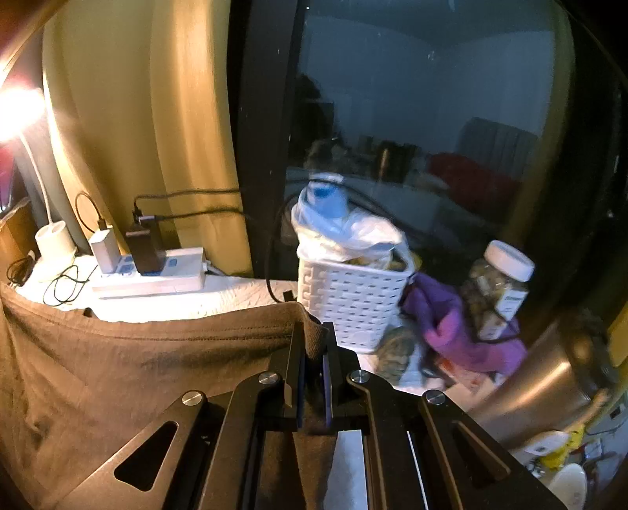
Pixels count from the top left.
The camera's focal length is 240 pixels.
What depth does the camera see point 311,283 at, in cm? 20.4 cm
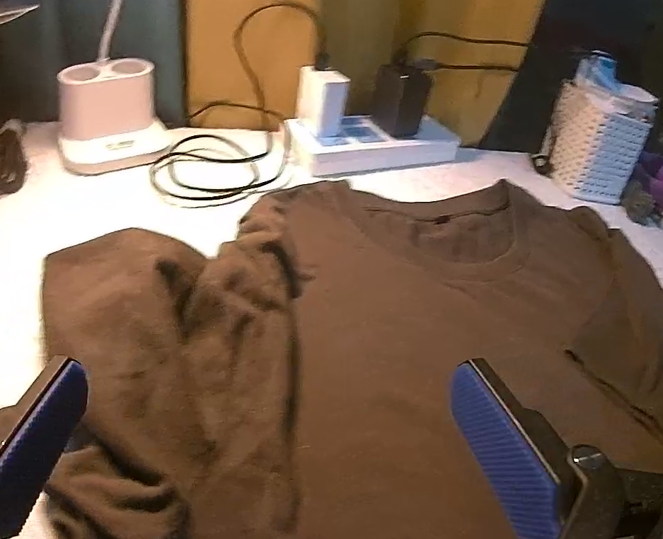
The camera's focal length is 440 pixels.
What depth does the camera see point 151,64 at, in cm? 35.4 cm
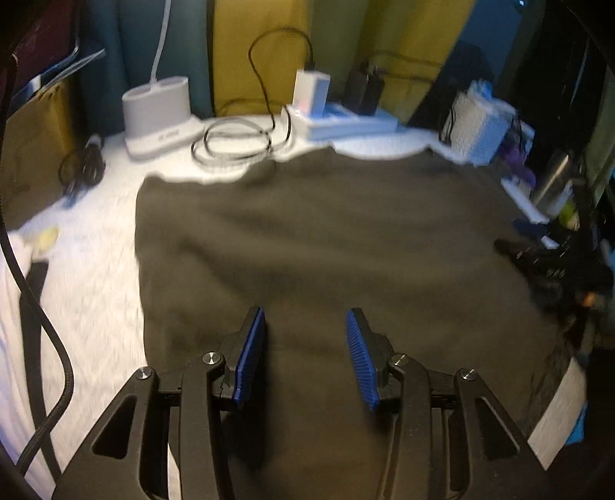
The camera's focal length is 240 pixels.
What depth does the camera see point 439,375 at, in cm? 7.0 cm
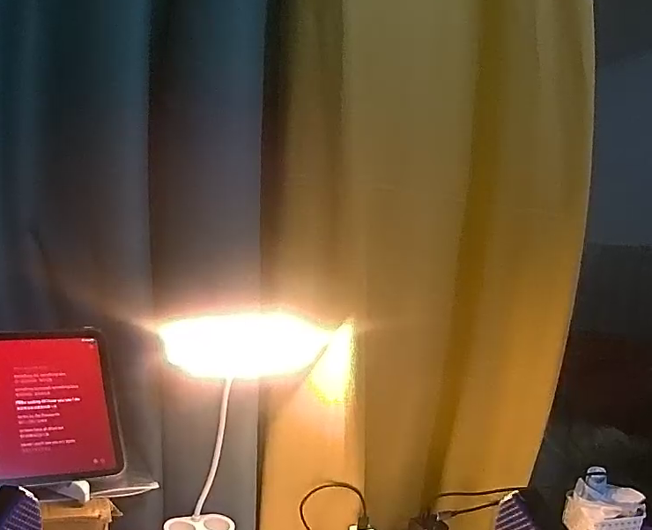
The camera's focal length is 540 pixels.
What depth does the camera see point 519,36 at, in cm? 56.7 cm
